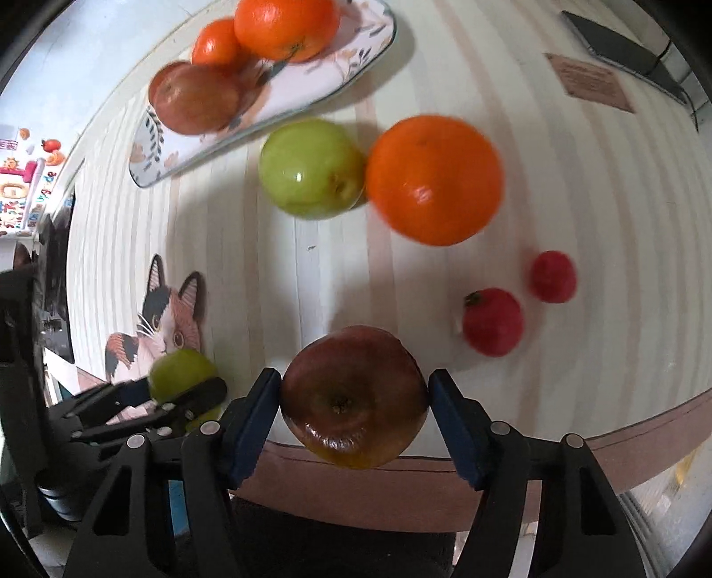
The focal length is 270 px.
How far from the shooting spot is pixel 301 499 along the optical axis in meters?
0.165

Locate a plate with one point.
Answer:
(356, 58)

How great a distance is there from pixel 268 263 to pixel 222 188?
2.99 inches

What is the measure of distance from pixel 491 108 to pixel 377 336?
150mm

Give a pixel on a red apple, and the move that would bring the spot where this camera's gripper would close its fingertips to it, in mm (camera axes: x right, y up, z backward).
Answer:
(353, 395), offset (-1, 5, 39)

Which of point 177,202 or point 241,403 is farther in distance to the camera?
point 177,202

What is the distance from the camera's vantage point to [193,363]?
15.5cm

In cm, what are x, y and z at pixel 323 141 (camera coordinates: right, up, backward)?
(-1.3, 7.0, -10.4)

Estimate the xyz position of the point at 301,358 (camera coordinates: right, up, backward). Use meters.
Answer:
(-0.021, -0.022, -0.106)

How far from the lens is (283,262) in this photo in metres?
0.160

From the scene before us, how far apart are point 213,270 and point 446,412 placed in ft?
0.564

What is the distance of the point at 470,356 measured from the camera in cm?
13.1

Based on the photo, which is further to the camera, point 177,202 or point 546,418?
point 177,202

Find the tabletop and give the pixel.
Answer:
[578,186]

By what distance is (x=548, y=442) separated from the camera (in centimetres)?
6.3

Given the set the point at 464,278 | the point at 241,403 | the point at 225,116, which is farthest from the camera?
the point at 225,116

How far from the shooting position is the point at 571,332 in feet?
0.372

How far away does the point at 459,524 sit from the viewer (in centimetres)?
13.2

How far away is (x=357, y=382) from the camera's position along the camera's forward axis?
0.091 m

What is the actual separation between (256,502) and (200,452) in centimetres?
18.5
